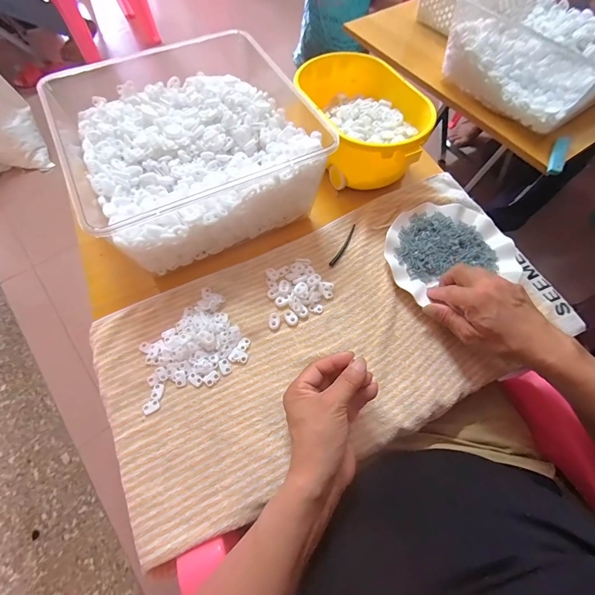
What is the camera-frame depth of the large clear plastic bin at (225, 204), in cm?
46.3
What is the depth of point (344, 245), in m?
0.490
